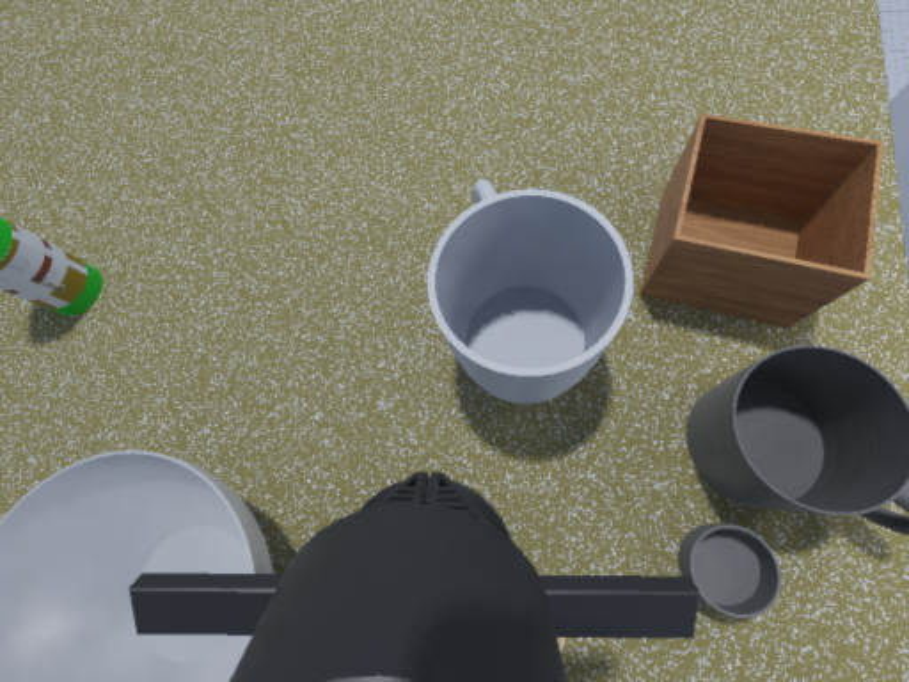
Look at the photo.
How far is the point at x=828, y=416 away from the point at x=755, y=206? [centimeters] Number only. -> 15.0
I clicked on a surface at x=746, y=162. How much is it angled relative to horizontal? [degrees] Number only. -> 90
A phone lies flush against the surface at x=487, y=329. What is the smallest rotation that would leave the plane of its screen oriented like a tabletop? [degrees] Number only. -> 0
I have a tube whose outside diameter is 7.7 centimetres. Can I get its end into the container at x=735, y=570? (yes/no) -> no
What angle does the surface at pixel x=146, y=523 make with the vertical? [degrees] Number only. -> 42
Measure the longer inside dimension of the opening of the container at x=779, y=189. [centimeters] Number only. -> 9.0
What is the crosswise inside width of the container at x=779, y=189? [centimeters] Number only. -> 8.0
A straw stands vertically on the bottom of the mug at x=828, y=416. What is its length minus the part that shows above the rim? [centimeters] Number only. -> 7.0
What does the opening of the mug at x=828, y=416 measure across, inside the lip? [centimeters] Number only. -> 7.9
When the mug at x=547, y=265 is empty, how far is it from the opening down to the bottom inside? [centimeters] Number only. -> 10.5
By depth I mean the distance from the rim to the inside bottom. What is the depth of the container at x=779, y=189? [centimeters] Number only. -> 7.6
